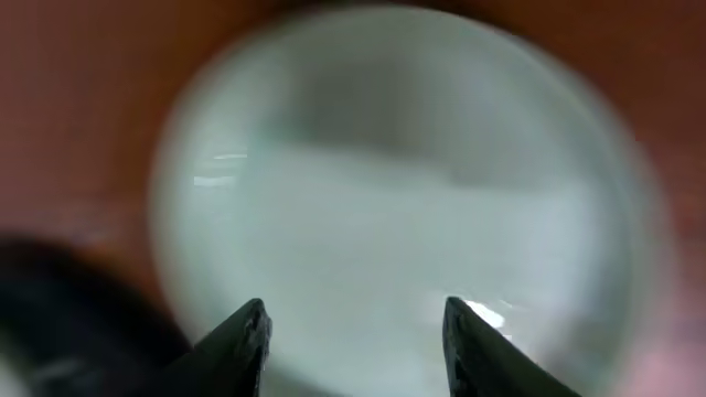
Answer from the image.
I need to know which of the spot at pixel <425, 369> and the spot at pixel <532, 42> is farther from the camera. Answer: the spot at pixel <425, 369>
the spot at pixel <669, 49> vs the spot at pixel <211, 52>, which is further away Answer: the spot at pixel <211, 52>
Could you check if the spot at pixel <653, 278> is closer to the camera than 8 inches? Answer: yes
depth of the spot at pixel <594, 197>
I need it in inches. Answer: 5.1 inches
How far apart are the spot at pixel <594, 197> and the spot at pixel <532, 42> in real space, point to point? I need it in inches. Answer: 2.4 inches
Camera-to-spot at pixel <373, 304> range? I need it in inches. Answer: 6.5 inches
